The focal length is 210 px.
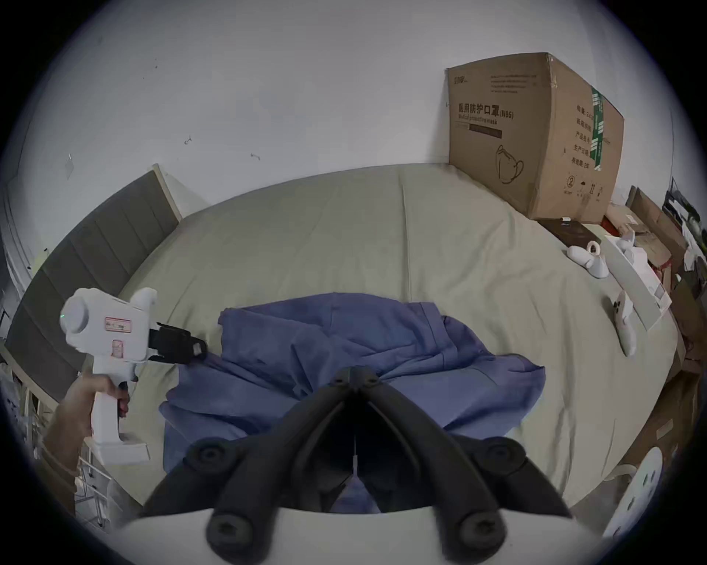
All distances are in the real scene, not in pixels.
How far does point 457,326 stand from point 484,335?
0.141ft

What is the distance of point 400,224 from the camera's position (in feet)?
1.48

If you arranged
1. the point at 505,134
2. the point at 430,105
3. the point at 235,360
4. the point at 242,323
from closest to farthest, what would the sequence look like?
1. the point at 235,360
2. the point at 242,323
3. the point at 505,134
4. the point at 430,105

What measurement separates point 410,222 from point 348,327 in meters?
0.30

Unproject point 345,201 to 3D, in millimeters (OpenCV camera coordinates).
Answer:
(-24, -240, 584)

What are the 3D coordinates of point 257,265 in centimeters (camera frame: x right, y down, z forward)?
(-20.3, -3.7, 41.4)

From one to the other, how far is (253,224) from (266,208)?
11.5cm

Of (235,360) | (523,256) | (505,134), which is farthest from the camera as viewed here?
(505,134)

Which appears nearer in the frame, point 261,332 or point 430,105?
point 261,332

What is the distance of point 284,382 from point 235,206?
31.69 inches

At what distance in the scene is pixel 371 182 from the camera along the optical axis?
0.68 meters

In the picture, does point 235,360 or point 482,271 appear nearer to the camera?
point 235,360

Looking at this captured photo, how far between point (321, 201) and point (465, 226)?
421mm

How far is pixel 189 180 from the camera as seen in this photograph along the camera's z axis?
2.632 feet

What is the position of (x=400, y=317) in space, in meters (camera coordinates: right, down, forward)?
(0.064, 0.046, 0.275)

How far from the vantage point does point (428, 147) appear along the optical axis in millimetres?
826

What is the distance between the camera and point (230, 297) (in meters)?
0.35

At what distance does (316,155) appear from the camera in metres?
0.83

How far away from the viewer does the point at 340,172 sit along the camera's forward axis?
0.85 m

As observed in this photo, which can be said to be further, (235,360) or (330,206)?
(330,206)

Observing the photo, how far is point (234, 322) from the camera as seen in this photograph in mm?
296

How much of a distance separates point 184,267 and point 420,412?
66.4 cm

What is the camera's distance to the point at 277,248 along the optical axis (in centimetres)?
44.7
